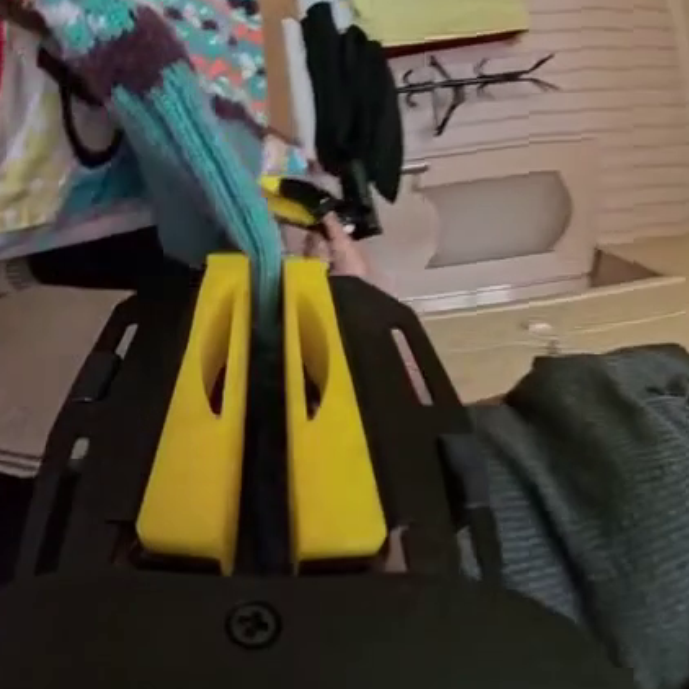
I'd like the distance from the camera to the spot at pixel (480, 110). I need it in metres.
Roughly 2.42 m.

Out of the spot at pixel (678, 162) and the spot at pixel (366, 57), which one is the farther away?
The spot at pixel (678, 162).

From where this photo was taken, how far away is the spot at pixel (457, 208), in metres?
Roughly 2.70 m.

